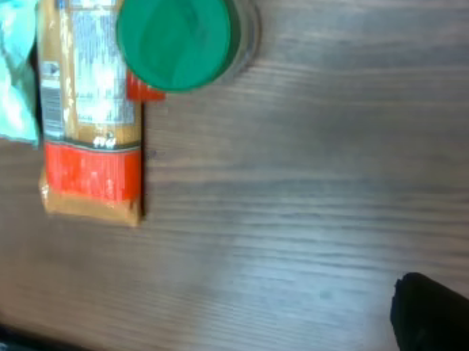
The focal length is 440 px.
How far must the fingertips go to be at the green lid in cm?
16.3 centimeters
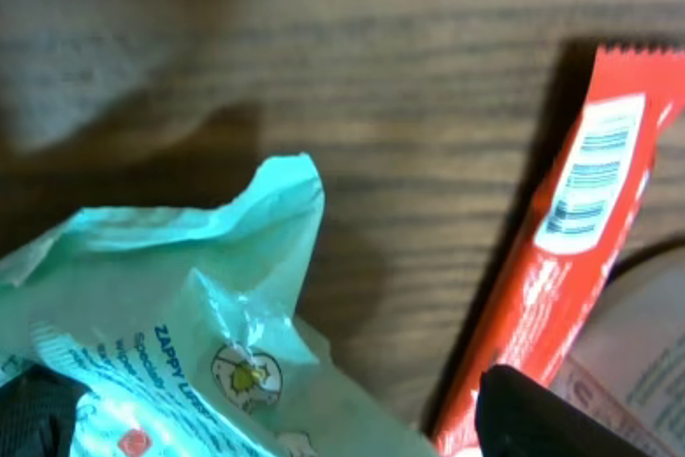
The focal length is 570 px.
How far must the fingertips go to be at the red packet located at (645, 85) in cm?
8.8 centimeters
